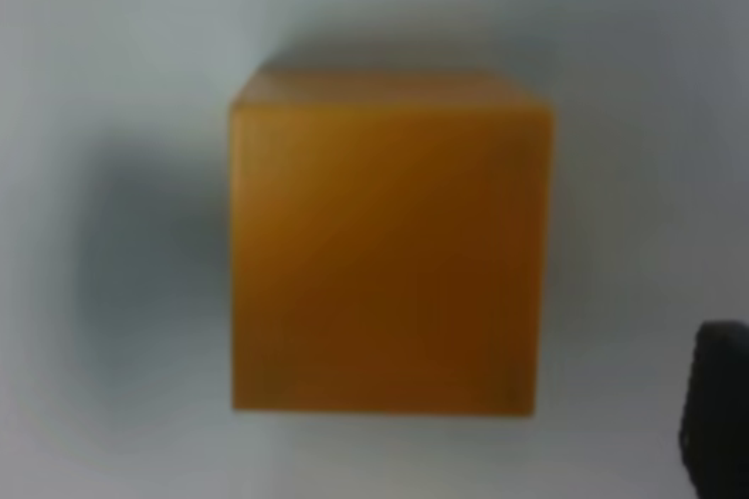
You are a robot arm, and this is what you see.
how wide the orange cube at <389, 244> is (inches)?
About 1.5in across.
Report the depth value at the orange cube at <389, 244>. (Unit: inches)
Somewhere near 4.2in.
